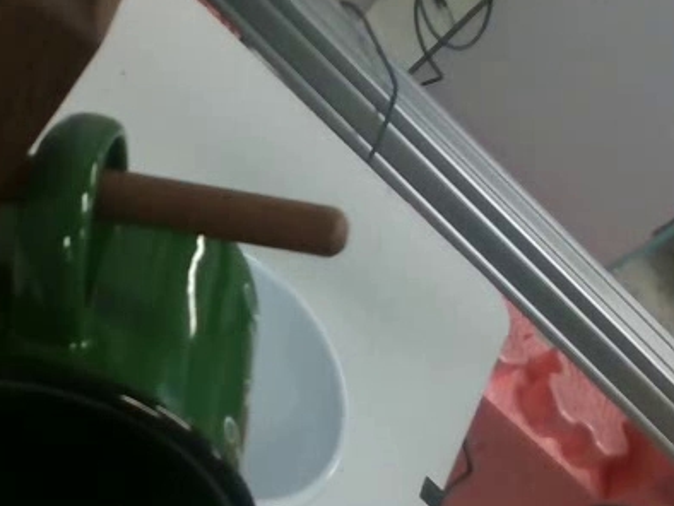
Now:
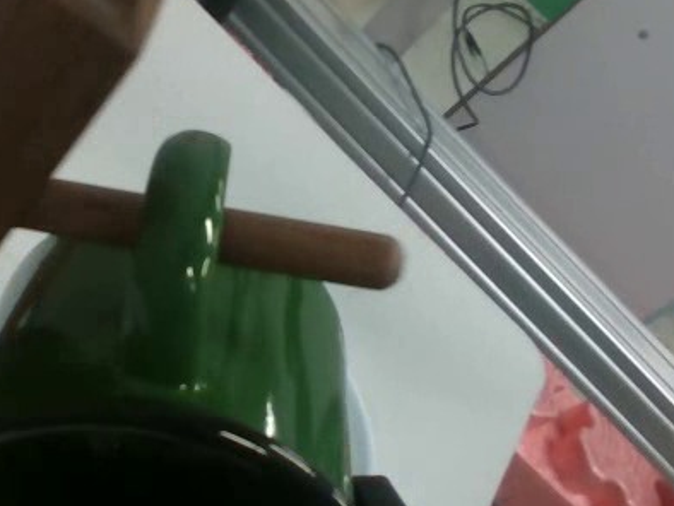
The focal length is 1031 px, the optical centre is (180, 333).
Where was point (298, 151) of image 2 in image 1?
[266, 111]
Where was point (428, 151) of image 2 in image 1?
[394, 107]
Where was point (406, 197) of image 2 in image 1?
[374, 153]
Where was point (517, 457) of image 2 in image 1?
[486, 403]
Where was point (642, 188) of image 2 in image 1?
[604, 138]
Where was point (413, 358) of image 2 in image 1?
[381, 310]
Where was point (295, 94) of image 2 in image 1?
[262, 54]
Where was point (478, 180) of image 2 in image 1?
[443, 134]
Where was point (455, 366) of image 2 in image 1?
[422, 317]
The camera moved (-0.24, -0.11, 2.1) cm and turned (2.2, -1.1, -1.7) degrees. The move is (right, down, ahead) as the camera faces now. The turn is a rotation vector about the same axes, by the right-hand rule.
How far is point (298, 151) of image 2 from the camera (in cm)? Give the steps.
In image 1: (266, 111)
Lens distortion: small
Without the rotation = (266, 111) rotated by (-2.2, 1.1, 1.7) degrees = (291, 155)
Parallax in x = 291 - 298 = -7 px, too small to triangulate
Depth by eye: about 70.4 cm
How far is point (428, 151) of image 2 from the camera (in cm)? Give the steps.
In image 1: (394, 107)
Lens distortion: small
Without the rotation = (394, 107) rotated by (-2.2, 1.1, 1.7) degrees = (419, 154)
Parallax in x = 419 - 428 = -9 px, too small to triangulate
Depth by eye: about 87.5 cm
